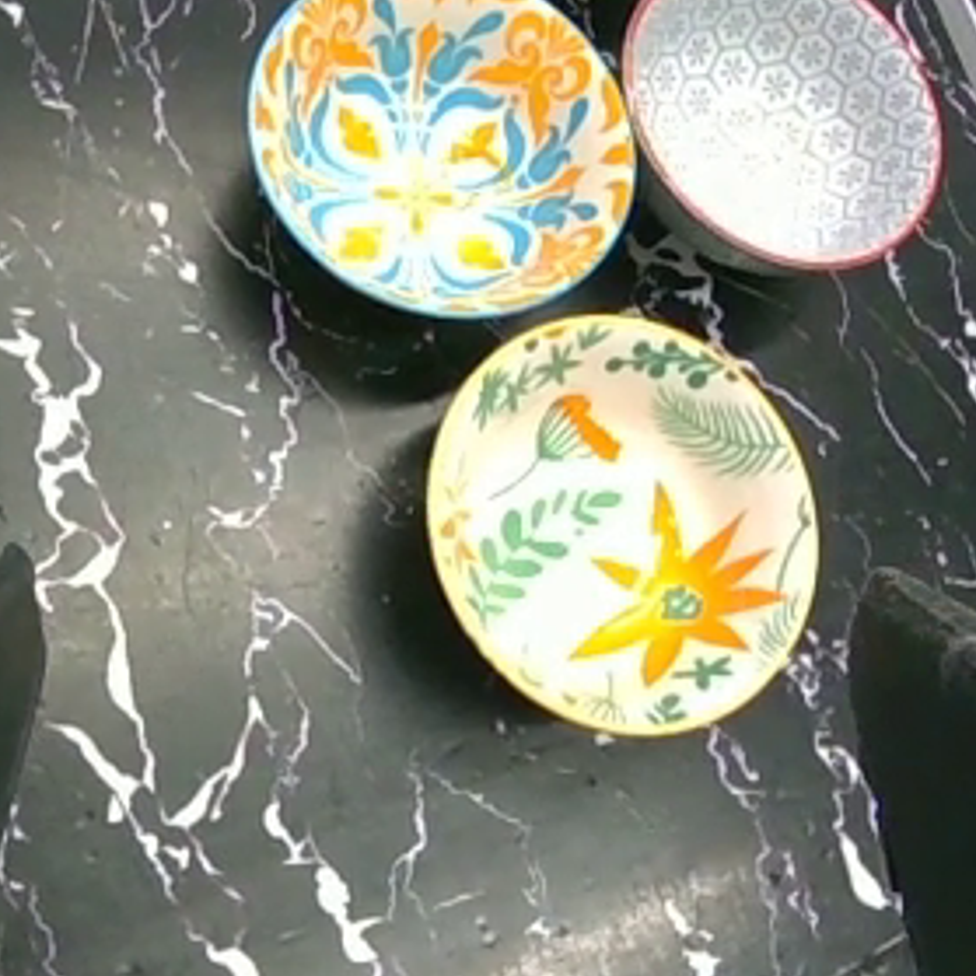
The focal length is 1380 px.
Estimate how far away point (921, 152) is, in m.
0.468
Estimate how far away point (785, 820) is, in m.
0.440
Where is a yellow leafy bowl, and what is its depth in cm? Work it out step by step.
Position in the image: (620, 519)
Edges: (622, 316), (622, 736)
Size in pixels = 736 - 316 = 420 px
Physical size ≈ 12.3 cm
Depth = focal length * physical size / size in pixels = 1380 * 12.3 / 420 = 40.4 cm
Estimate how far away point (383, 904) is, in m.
0.396
